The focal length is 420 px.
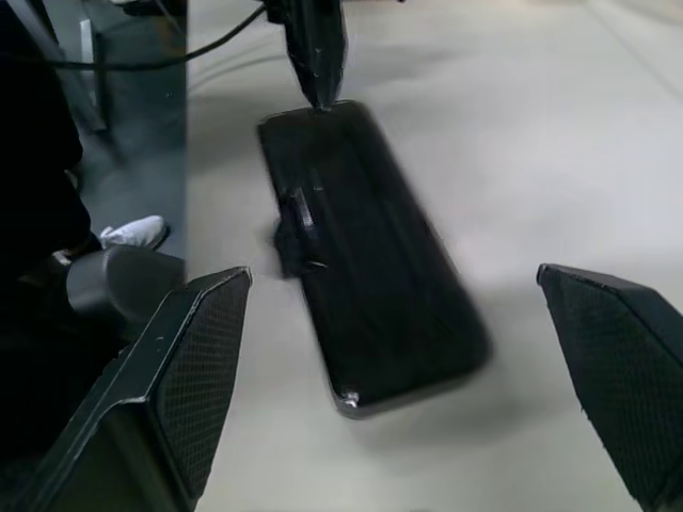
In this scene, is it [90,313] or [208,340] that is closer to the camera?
[208,340]

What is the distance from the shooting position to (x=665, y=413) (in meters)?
0.063

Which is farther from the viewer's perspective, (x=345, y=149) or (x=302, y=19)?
(x=345, y=149)

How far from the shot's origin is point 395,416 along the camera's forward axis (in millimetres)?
198

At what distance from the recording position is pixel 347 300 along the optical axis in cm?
22.8

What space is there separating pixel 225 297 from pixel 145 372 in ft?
0.088

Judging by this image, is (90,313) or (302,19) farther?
(90,313)

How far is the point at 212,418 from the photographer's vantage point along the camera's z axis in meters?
0.076

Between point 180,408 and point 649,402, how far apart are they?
73mm

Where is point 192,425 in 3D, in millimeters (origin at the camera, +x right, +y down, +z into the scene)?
(-23, 27, 67)

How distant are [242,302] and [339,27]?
17.8 centimetres

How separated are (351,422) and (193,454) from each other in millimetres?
141

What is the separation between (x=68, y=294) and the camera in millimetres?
420

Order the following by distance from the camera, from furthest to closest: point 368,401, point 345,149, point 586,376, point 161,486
1. point 345,149
2. point 368,401
3. point 586,376
4. point 161,486

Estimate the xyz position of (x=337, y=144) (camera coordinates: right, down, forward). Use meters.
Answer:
(0.001, -0.079, 0.301)

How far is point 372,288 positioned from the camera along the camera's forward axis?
0.231 metres

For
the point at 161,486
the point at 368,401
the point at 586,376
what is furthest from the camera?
the point at 368,401

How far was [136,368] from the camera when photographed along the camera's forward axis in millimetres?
61

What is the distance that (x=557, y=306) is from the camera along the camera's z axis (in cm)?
9.5

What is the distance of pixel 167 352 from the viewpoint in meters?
0.063

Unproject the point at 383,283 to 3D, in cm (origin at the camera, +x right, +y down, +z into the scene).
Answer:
(2.6, 1.5, 23.3)

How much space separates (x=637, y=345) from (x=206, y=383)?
7.2 cm

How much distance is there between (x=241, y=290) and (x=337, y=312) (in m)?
0.132
